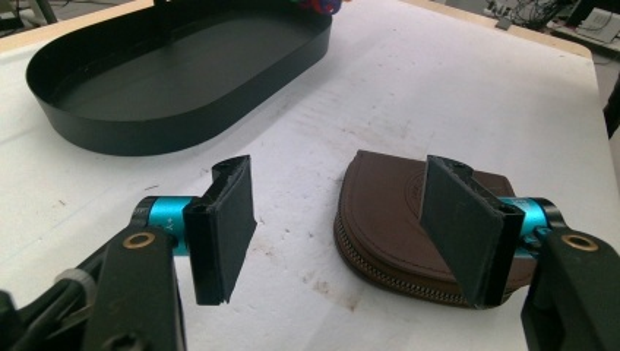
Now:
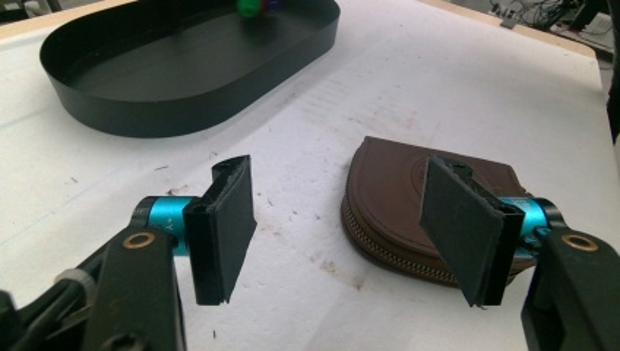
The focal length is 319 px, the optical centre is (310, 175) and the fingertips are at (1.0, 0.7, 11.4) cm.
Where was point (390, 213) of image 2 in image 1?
[382, 231]
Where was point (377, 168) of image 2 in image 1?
[370, 183]
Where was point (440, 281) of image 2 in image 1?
[436, 300]
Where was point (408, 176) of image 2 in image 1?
[401, 191]
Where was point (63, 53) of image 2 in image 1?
[51, 70]
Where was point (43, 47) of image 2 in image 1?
[29, 66]
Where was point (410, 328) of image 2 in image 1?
[404, 349]
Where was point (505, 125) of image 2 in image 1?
[500, 132]
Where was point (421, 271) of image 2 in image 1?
[416, 291]
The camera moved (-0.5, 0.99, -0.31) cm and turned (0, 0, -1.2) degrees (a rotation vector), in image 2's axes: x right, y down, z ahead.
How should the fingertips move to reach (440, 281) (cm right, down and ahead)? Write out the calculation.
In image 1: (436, 300)
Lens distortion: small
Without the rotation = (436, 300) rotated by (0, 0, 1.2) degrees = (433, 303)
Parallax in y = 303 - 281 = 22 px
Pixels from centre = 303 - 175 = 128 px
Depth = (focal length * move down - pixels from centre * move ahead) / parallax = (319 * 0.99 - 128 * (-0.31)) / 22 = (315.81 - (-39.68)) / 22 = 355.49 / 22 = 16.2 cm
Right of the camera = (x - centre x) * depth / focal length = (440 - 310) * 16.2 / 319 = 6.6 cm
Down from the camera = (y - centre y) * depth / focal length = (281 - 175) * 16.2 / 319 = 5.4 cm
From the fingertips = (right, down, depth) - fingertips = (6.6, 5.4, 16.2) - (1.0, 0.7, 11.4) = (5.6, 4.7, 4.8) cm
Is that point where the fingertips would close? no
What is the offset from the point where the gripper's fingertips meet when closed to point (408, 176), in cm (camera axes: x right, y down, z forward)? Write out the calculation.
In image 1: (401, 191)
Lens distortion: small
Without the rotation = (401, 191) rotated by (0, 0, 1.2) degrees = (401, 193)
Parallax in y = 193 - 176 = 17 px
Pixels from centre = 193 - 175 = 18 px
Depth = (focal length * move down - pixels from centre * move ahead) / parallax = (319 * 0.99 - 18 * (-0.31)) / 17 = (315.81 - (-5.58)) / 17 = 321.39 / 17 = 18.9 cm
Right of the camera = (x - centre x) * depth / focal length = (408 - 310) * 18.9 / 319 = 5.8 cm
Down from the camera = (y - centre y) * depth / focal length = (176 - 175) * 18.9 / 319 = 0.1 cm
From the fingertips = (right, down, depth) - fingertips = (5.8, 0.1, 18.9) - (1.0, 0.7, 11.4) = (4.8, -0.6, 7.5) cm
Is that point where the fingertips would close? no
